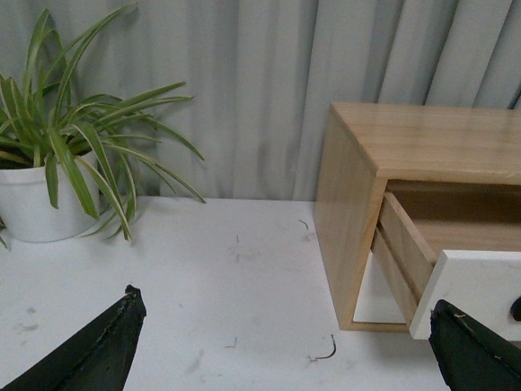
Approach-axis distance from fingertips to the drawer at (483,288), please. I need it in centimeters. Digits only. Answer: 10.9
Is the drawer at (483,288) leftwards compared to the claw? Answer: Nope
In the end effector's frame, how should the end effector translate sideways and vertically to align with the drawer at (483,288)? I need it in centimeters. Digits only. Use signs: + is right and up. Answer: 15.0, -9.1
